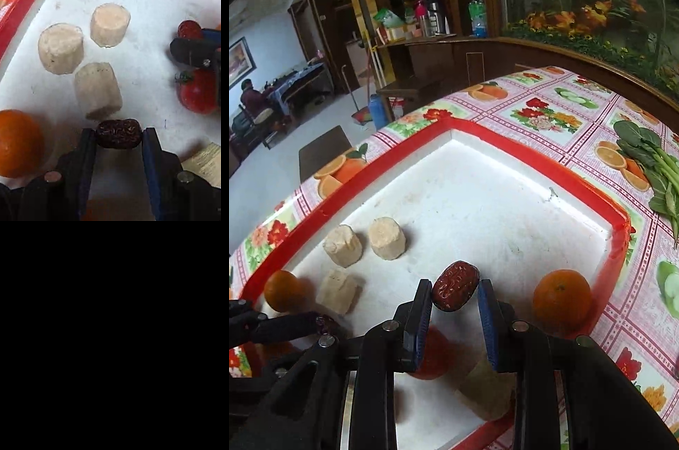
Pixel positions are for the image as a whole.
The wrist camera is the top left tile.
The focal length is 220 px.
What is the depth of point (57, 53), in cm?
12.8
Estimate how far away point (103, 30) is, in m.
0.147
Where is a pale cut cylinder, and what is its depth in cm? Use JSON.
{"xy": [97, 90], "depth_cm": 11.9}
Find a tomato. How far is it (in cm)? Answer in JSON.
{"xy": [196, 90], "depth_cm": 13.6}
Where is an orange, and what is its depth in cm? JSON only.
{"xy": [11, 143], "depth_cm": 9.0}
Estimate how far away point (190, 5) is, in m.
0.211
